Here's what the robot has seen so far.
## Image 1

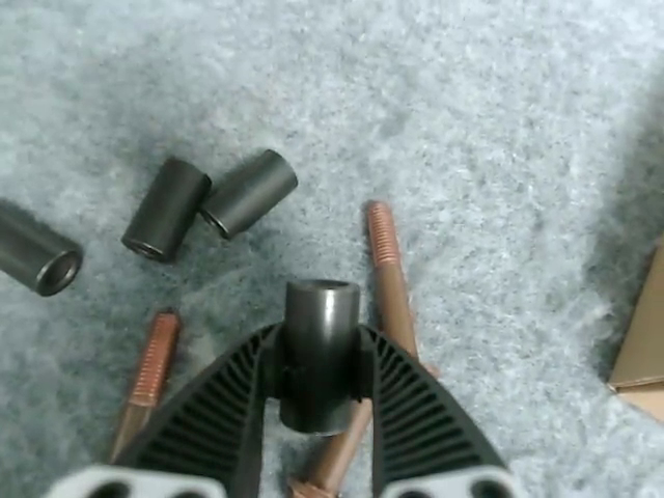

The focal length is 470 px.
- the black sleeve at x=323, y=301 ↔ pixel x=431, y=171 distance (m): 0.10
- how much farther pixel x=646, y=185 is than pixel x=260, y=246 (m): 0.03
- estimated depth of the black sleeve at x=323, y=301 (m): 0.12
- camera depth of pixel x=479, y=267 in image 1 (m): 0.18
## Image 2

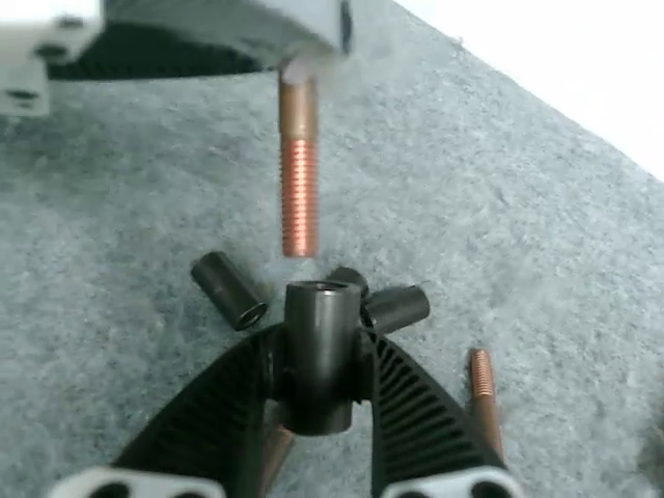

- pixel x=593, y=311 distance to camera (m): 0.28
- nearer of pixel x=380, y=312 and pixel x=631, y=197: pixel x=380, y=312
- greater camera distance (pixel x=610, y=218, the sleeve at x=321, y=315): pixel x=610, y=218
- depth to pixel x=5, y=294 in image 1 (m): 0.15
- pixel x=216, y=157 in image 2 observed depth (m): 0.26
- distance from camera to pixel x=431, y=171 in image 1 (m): 0.19
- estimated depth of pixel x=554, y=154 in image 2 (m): 0.38
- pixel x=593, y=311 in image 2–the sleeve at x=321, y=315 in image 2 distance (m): 0.22
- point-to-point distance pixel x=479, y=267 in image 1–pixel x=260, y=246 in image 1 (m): 0.08
